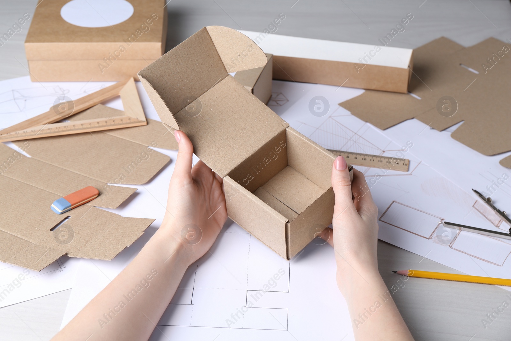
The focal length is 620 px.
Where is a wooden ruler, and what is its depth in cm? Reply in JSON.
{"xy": [374, 160], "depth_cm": 70.9}
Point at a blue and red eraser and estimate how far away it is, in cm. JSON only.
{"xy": [74, 200], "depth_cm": 66.4}
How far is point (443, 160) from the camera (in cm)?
71.1
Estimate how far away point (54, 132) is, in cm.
73.9
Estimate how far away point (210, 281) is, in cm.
61.1
